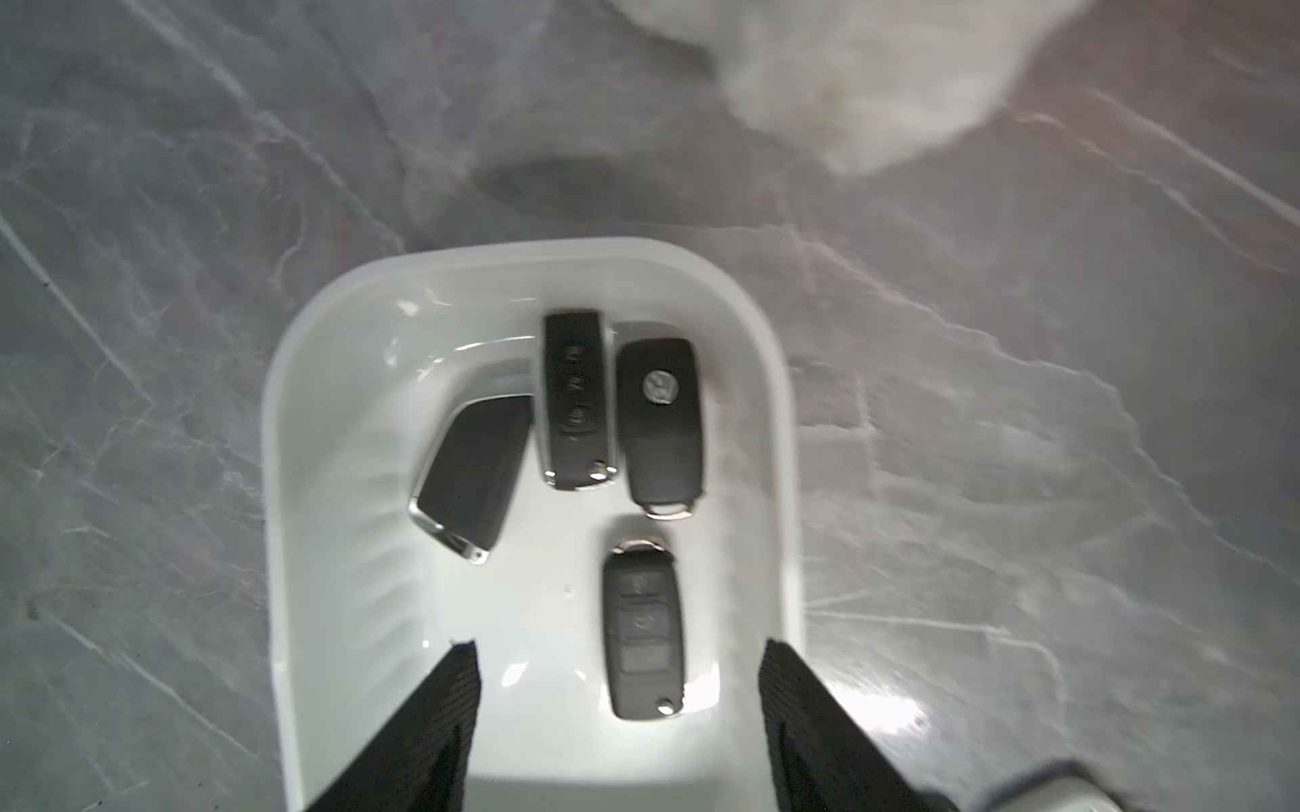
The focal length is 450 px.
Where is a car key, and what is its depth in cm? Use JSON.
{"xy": [643, 607], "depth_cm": 18.4}
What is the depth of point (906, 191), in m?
0.192
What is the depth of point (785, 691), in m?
0.072
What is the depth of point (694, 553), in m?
0.199
